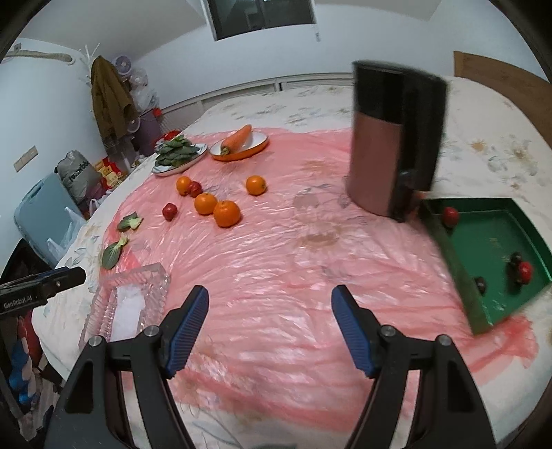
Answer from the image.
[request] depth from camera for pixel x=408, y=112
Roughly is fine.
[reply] 19 cm.
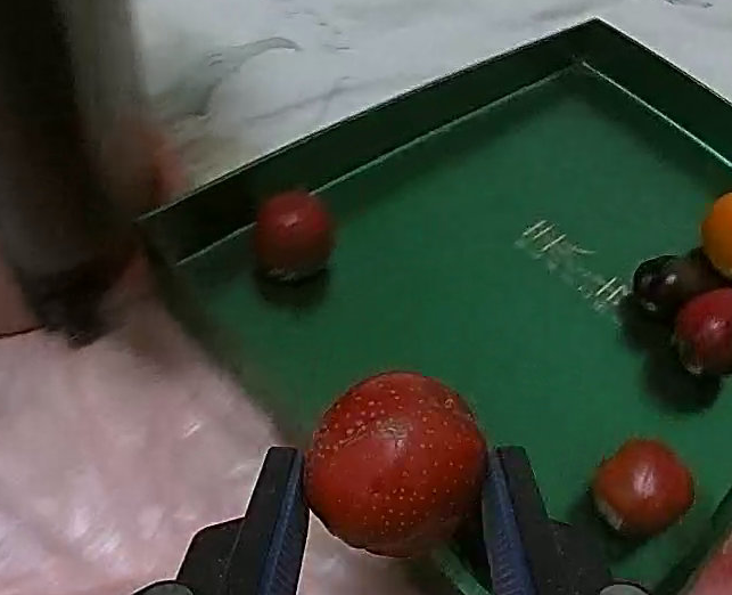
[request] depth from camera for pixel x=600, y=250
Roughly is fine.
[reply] 30 cm.
